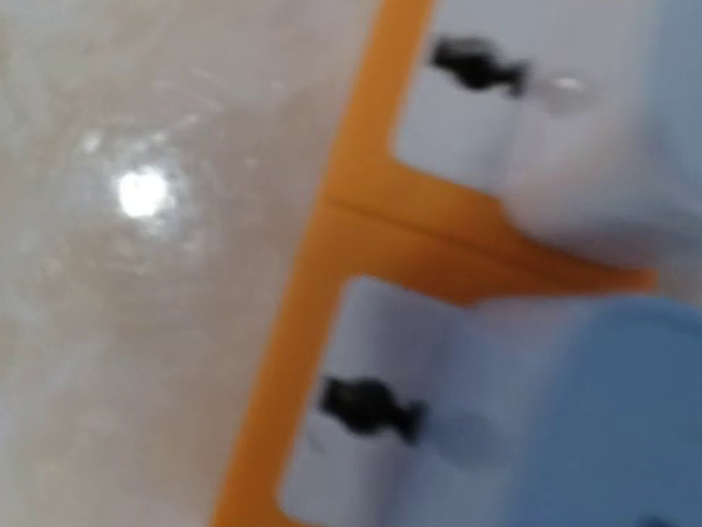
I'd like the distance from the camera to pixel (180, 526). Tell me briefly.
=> Depth: 0.123 m.
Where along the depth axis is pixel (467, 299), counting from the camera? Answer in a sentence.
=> It's roughly 0.095 m from the lens.
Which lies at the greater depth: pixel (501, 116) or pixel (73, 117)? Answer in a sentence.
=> I'd go with pixel (73, 117).
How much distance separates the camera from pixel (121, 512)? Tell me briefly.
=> Approximately 0.123 m.
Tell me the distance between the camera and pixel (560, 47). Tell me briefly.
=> Maybe 0.089 m.
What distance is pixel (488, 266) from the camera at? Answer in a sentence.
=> It's 0.096 m away.
